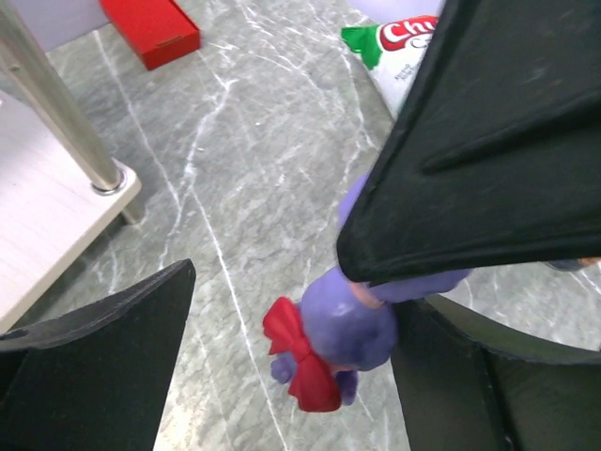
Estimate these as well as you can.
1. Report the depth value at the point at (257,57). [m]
0.501 m
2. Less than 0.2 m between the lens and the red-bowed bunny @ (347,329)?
Yes
